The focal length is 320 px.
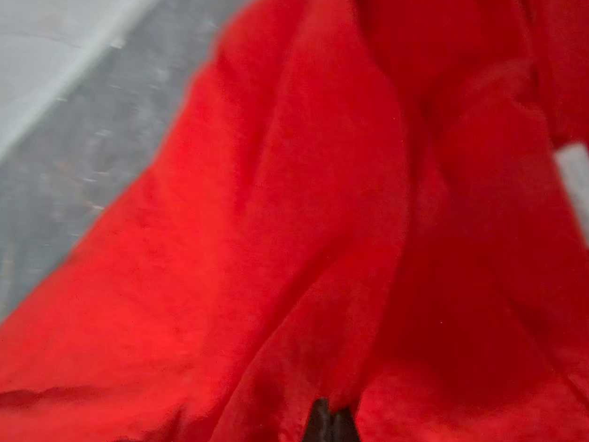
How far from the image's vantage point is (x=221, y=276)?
0.141 metres

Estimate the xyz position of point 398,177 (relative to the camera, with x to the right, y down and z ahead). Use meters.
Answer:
(0.034, -0.013, 0.099)

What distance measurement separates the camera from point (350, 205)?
10.7cm

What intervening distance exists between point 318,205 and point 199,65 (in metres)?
0.099

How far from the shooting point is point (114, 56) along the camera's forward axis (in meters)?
0.201

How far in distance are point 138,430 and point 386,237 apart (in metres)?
0.172

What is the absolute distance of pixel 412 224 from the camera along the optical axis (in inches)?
3.88

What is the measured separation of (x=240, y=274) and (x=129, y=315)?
0.085m

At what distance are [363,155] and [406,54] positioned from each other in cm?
3.3

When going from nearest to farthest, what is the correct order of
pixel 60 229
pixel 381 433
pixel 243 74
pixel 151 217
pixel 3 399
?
1. pixel 381 433
2. pixel 243 74
3. pixel 151 217
4. pixel 60 229
5. pixel 3 399

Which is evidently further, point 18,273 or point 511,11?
point 18,273

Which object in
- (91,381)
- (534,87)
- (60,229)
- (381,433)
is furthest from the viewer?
(60,229)

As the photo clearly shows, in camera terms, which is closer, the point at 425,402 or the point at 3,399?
the point at 425,402

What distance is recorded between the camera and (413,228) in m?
0.098

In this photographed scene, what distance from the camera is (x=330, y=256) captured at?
11.3 cm

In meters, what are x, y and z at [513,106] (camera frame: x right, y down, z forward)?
(0.061, -0.030, 0.082)

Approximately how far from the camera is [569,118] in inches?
3.07

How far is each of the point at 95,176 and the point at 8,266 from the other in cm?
13.4

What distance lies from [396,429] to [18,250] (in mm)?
298

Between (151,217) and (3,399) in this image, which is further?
(3,399)

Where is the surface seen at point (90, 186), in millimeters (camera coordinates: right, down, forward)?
(-125, -20, 216)

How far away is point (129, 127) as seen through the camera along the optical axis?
19.4 cm

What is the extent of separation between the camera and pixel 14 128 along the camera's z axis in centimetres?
28.0
